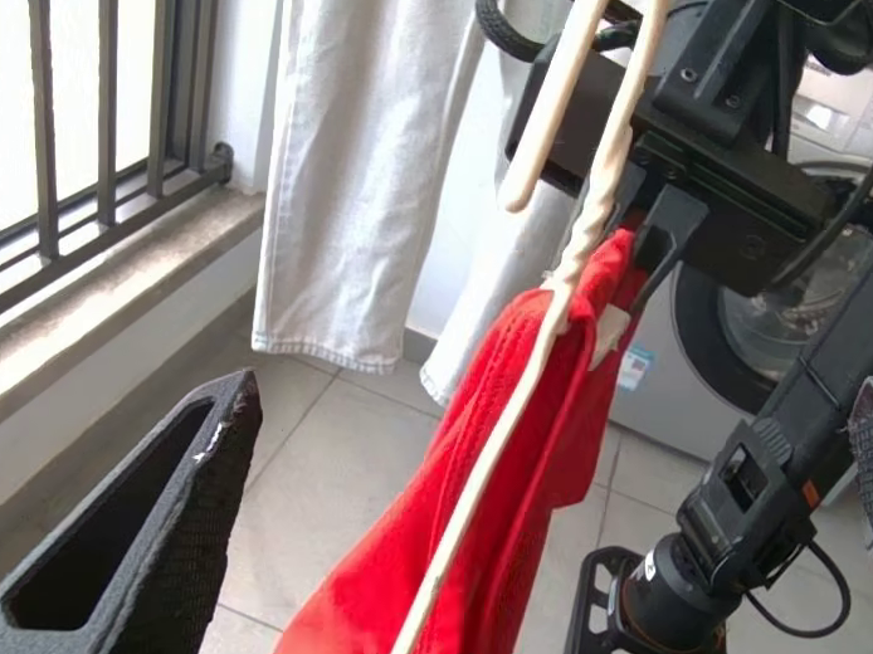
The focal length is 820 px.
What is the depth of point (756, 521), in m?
0.567
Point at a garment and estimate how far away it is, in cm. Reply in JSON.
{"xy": [380, 35], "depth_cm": 85.8}
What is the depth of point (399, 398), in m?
1.698
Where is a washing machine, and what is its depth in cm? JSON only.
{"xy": [716, 343], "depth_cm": 154.7}
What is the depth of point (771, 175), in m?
0.271
